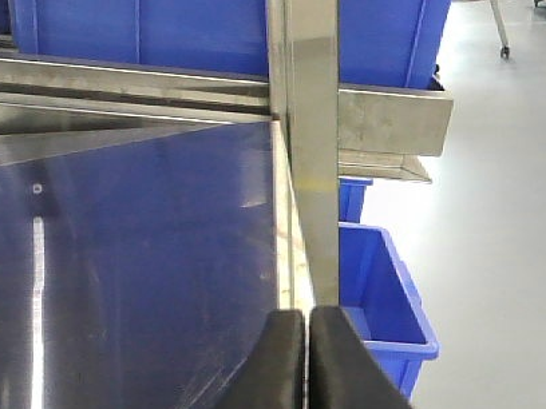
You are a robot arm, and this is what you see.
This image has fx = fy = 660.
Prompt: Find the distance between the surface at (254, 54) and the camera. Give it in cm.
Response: approx. 70.9 cm

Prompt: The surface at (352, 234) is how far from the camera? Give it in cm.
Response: approx. 124.9 cm

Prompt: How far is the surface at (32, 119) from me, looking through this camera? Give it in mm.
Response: approx. 646 mm

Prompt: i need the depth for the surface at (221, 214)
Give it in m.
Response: approx. 0.475 m

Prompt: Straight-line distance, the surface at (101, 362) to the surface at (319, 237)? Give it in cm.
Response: approx. 38.8 cm

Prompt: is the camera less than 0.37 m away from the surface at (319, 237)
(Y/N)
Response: N

